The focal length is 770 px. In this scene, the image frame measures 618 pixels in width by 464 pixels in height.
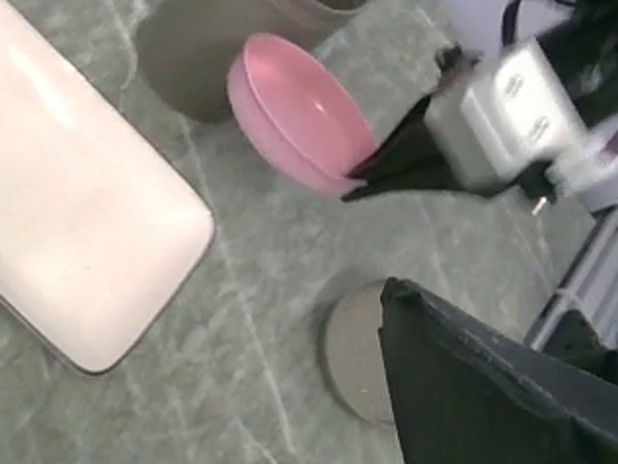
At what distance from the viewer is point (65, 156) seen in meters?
0.476

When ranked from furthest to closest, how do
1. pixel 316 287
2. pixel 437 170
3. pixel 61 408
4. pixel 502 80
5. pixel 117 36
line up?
pixel 316 287 > pixel 117 36 > pixel 61 408 > pixel 437 170 > pixel 502 80

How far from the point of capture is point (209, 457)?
19.47 inches

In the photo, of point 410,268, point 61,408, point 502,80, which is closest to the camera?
point 502,80

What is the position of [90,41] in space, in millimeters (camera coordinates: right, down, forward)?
(-161, -141, 543)

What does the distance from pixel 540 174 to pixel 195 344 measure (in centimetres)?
28.0

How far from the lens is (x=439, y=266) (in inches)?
27.71

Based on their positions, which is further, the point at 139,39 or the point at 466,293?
the point at 466,293

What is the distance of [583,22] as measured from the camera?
1.241ft

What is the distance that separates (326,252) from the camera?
2.041 feet

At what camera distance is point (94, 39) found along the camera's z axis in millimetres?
546

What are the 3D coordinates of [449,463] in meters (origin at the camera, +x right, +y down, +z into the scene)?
(0.020, 0.033, 0.116)

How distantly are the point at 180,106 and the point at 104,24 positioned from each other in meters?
0.085

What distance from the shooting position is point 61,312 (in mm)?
434

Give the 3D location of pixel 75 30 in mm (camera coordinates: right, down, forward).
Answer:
(-172, -149, 538)

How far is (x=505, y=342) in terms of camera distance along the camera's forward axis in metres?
0.116

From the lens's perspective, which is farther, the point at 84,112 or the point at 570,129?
the point at 84,112

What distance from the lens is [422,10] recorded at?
0.832 metres

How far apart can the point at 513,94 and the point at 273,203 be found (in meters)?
0.317

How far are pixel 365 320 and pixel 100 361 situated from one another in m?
0.240

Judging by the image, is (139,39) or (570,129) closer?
(570,129)

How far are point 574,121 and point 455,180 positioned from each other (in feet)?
0.330

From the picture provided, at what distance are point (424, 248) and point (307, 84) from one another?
10.08 inches
